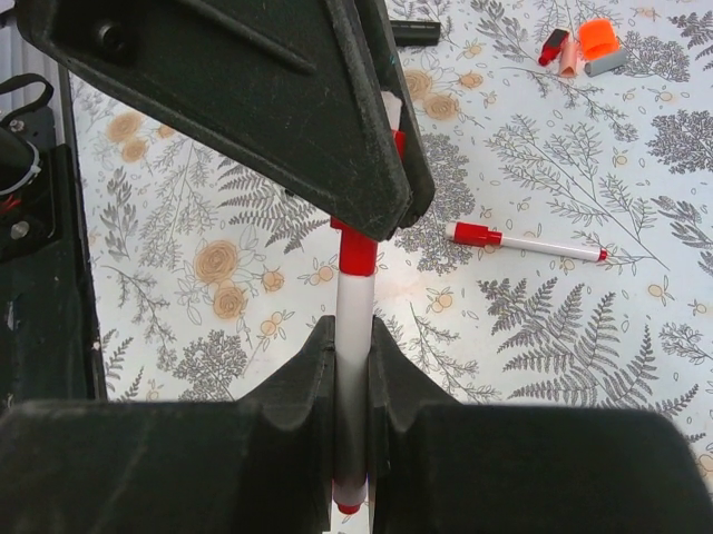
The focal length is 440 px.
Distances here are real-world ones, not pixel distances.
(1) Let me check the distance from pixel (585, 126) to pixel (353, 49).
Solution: 13.2 inches
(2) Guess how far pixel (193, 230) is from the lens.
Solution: 15.3 inches
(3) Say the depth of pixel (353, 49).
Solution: 3.2 inches
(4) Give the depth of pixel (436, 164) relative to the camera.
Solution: 14.3 inches
